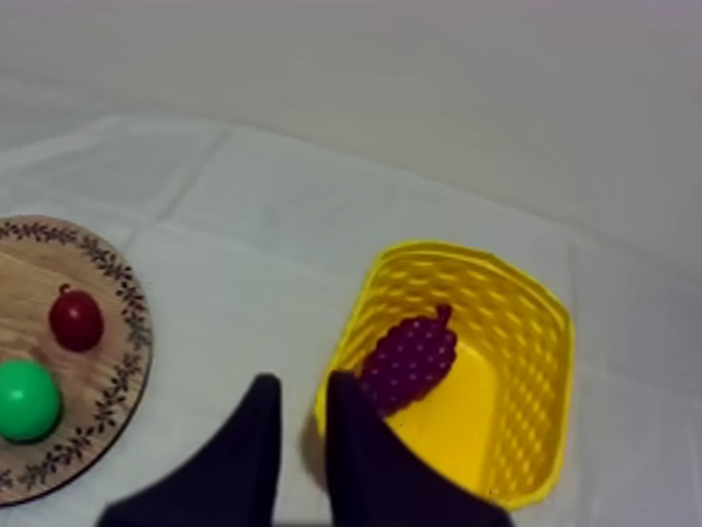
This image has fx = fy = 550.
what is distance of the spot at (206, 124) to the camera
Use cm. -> About 64.5 cm.
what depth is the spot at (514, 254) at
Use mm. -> Somewhere near 595 mm.
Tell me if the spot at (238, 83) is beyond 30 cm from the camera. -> Yes.
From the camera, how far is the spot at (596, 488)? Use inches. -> Roughly 16.8 in from the viewpoint.
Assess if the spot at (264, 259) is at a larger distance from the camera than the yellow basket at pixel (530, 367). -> Yes.
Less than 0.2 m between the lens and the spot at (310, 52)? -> No.
